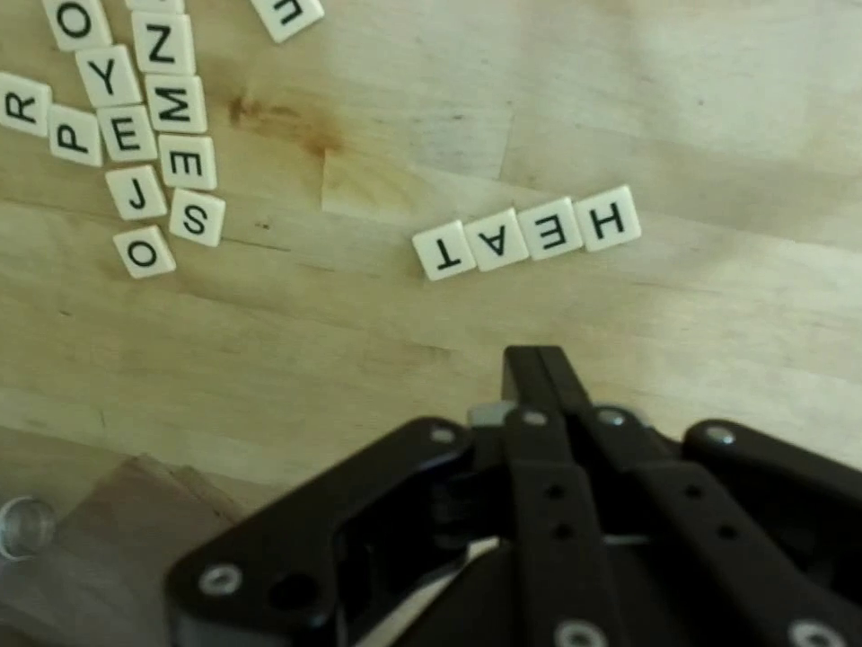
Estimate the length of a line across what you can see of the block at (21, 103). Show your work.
Physical size ≈ 1.9 cm
Opposite edges: (14, 129), (28, 79)
Apparent size = sqrt((28 - 14)^2 + (129 - 79)^2) = 52 px
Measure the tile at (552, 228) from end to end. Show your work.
Physical size ≈ 1.9 cm
Opposite edges: (524, 238), (576, 221)
Apparent size = sqrt((576 - 524)^2 + (238 - 221)^2) = 55 px
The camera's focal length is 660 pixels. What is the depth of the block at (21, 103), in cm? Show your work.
Depth = focal length * physical size / apparent size = 660 * 1.9 / 52 = 24.1 cm
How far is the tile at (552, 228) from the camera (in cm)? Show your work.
Depth = focal length * physical size / apparent size = 660 * 1.9 / 55 = 22.8 cm
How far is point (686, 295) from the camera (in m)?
0.237
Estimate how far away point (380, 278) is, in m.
0.250
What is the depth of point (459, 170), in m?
0.226
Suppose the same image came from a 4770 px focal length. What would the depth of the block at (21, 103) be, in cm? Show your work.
Depth = focal length * physical size / apparent size = 4770 * 1.9 / 52 = 174.3 cm
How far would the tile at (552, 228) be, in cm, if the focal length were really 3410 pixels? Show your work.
Depth = focal length * physical size / apparent size = 3410 * 1.9 / 55 = 117.8 cm
